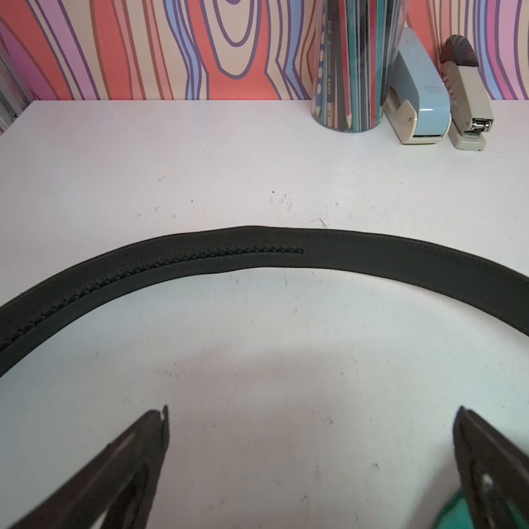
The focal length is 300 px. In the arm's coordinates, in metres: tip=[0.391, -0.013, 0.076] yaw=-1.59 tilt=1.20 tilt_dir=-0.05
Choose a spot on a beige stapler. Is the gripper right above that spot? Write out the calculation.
Beige stapler: pixel (459, 61)
Spot straight below the gripper: (298, 467)
Error right in the picture ≈ 0.181 m
Error up in the picture ≈ 0.365 m
Picture right, in the arm's axes = (cos(yaw), sin(yaw)) = (cos(-1.59), sin(-1.59)) = (-0.019, -1.000)
Picture up, in the arm's axes = (-sin(yaw), cos(yaw)) = (1.000, -0.019)
Move = error right × picture right + error up × picture up = 0.181 × (-0.019, -1.000) + 0.365 × (1.000, -0.019) = (0.362, -0.188) m
Goal = tip + move = (0.391, -0.013) + (0.362, -0.188) = (0.753, -0.201) m
Length of the move = √(0.362² + (-0.188)²) = 0.408 m
Lined up (within 0.02 m)? 0.408 ≥ 0.02, so no
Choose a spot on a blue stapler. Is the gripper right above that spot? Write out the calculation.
Blue stapler: pixel (418, 96)
Spot straight below the gripper: (298, 467)
Error right in the picture ≈ 0.113 m
Error up in the picture ≈ 0.281 m
Picture right, in the arm's axes = (cos(yaw), sin(yaw)) = (cos(-1.59), sin(-1.59)) = (-0.019, -1.000)
Picture up, in the arm's axes = (-sin(yaw), cos(yaw)) = (1.000, -0.019)
Move = error right × picture right + error up × picture up = 0.113 × (-0.019, -1.000) + 0.281 × (1.000, -0.019) = (0.279, -0.118) m
Goal = tip + move = (0.391, -0.013) + (0.279, -0.118) = (0.670, -0.131) m
Length of the move = √(0.279² + (-0.118)²) = 0.303 m
Lined up (within 0.02 m)? 0.303 ≥ 0.02, so no
